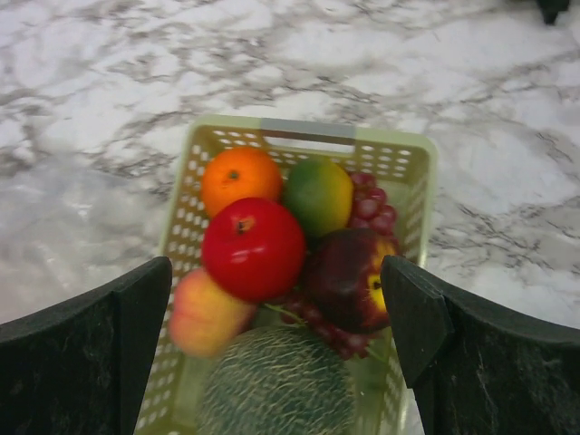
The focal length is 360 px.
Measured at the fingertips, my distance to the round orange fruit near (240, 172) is 16.6 centimetres.
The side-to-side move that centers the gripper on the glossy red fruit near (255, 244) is 1.7 centimetres left.
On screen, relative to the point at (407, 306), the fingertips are higher.
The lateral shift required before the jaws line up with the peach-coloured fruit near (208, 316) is 5.8 centimetres left.
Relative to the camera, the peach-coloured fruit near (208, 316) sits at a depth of 28.2 centimetres.
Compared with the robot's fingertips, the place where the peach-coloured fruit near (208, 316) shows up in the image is lower.
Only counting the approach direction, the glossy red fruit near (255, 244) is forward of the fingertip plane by 6.2 centimetres.
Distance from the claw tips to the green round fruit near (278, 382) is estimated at 11.3 centimetres.
